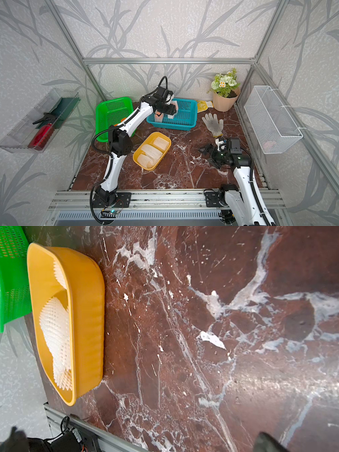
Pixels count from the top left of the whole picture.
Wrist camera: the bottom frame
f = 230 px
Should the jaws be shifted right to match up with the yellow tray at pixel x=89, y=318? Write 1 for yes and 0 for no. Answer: 0
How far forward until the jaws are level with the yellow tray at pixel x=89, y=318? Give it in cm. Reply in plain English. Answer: Along the tool axis, the yellow tray at pixel x=89, y=318 sits beyond the tool tip by 22.7 cm.
